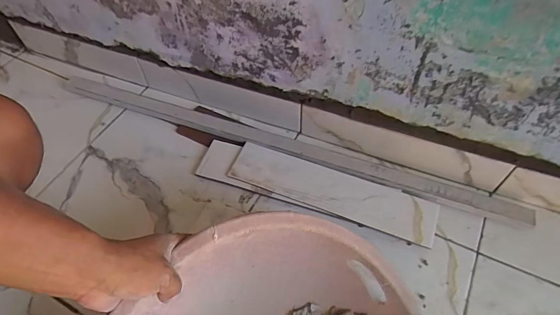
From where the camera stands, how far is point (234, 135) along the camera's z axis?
79.8 centimetres

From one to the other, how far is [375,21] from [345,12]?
45 millimetres

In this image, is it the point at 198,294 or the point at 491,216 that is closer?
the point at 198,294

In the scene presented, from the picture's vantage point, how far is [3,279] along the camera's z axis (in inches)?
12.19

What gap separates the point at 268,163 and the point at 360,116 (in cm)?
20.5

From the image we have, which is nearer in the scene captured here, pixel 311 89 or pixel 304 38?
pixel 304 38

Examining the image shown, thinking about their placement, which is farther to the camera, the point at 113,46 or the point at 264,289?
the point at 113,46

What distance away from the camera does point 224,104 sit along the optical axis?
2.808ft

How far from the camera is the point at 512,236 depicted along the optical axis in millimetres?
652

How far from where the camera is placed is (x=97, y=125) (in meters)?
0.866

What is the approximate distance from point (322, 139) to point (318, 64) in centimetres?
20.2

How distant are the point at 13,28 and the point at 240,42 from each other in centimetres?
74.7

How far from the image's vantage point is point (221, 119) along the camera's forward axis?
82.3cm

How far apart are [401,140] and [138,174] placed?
54.1 cm

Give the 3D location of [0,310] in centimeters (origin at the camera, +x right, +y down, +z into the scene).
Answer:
(-47.7, 26.2, 62.0)

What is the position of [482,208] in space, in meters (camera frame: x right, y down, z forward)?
(0.373, 0.095, 0.669)

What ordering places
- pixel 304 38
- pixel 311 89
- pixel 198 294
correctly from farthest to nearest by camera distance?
pixel 311 89 → pixel 304 38 → pixel 198 294

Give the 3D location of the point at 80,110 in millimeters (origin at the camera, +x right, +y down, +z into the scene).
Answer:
(-490, -115, 892)

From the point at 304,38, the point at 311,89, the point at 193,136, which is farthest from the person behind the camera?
the point at 193,136

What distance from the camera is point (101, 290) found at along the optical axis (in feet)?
1.128

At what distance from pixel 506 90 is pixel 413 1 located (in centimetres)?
19.3

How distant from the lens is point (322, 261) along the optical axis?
1.802ft

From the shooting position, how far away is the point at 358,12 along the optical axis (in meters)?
0.525
